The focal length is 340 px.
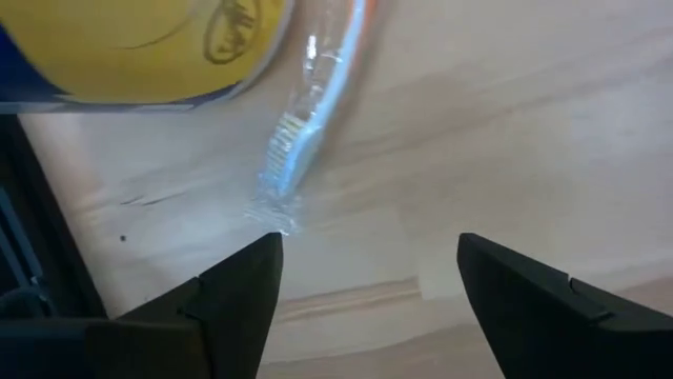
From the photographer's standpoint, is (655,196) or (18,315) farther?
(18,315)

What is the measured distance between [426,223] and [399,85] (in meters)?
0.056

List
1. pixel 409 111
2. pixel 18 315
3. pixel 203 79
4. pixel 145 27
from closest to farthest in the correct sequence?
pixel 145 27, pixel 203 79, pixel 409 111, pixel 18 315

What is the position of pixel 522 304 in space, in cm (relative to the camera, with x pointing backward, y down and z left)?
(-7.3, 2.4, -4.0)

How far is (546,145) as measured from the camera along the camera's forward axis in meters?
0.125

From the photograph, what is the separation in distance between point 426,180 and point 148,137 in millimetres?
128

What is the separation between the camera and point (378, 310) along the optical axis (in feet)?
0.503

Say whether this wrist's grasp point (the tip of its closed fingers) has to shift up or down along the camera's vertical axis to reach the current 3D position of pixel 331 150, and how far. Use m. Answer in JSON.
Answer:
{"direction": "up", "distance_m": 0.037}

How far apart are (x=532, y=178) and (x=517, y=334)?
73 millimetres

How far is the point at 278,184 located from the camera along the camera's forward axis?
14.9 centimetres

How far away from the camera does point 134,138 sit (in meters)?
0.161

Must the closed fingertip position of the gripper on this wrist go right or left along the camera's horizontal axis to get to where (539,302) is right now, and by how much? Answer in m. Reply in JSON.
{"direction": "right", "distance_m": 0.030}

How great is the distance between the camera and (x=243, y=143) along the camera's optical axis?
14.9 centimetres

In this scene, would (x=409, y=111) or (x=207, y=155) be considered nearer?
(x=409, y=111)

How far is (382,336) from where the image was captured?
156 millimetres

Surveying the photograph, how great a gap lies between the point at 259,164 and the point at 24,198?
5.08 inches

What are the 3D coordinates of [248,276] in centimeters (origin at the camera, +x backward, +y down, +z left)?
(-7.6, 1.9, 2.0)

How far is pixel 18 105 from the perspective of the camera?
7.1cm

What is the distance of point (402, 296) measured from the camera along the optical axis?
149 mm

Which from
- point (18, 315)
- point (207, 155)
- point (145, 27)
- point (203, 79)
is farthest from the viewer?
point (18, 315)

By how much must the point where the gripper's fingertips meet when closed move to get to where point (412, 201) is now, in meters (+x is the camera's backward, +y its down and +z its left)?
(-0.030, -0.015, -0.020)

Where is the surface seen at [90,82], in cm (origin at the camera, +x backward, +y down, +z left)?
(-7.3, -2.4, 5.4)

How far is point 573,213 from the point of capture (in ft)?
0.418

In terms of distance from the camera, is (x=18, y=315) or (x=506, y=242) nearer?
(x=506, y=242)

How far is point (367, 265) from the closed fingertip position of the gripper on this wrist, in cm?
4.2

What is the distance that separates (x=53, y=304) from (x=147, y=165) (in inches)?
3.58

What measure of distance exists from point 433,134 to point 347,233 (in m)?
0.055
